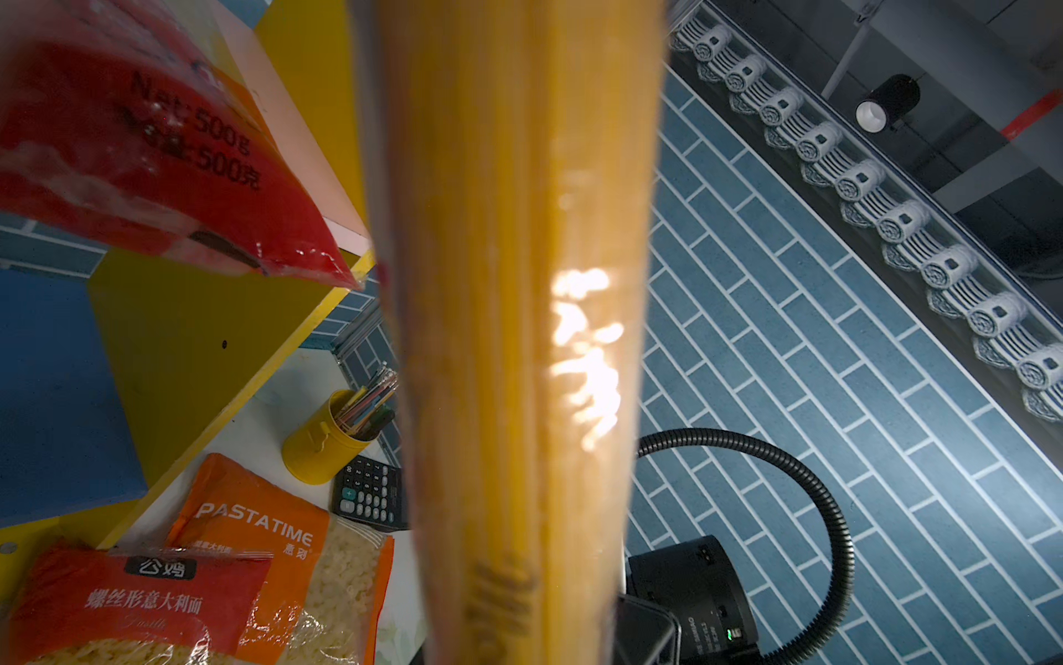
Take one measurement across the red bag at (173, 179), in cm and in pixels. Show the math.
True size ~ 6.2 cm
Edges: (164, 256), (190, 38)
Size in the image = sqrt((190 - 164)**2 + (256 - 38)**2) = 220 px
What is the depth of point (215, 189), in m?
0.096
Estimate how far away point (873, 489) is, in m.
0.538
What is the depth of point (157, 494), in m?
0.303
